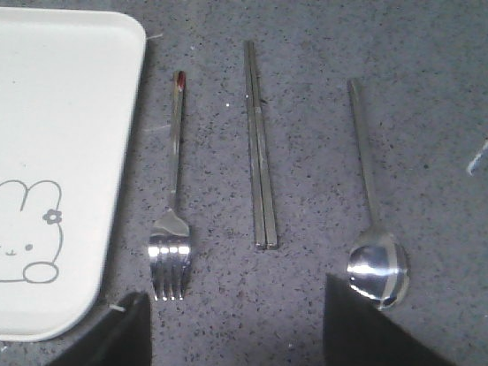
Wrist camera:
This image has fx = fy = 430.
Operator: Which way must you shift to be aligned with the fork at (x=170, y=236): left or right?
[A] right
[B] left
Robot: B
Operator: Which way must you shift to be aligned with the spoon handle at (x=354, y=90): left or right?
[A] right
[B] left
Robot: A
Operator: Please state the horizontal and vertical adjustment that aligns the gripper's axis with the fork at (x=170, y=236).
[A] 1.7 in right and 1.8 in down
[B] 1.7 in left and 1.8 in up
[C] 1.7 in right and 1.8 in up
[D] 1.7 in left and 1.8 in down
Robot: D
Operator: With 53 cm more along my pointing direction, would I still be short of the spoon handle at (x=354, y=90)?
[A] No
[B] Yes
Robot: A
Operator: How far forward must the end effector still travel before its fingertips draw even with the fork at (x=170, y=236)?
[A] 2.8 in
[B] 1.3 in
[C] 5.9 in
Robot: C
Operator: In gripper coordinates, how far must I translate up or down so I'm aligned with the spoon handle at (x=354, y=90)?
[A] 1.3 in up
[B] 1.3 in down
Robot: A
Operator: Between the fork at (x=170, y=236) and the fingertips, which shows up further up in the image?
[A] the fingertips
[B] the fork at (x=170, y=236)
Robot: B
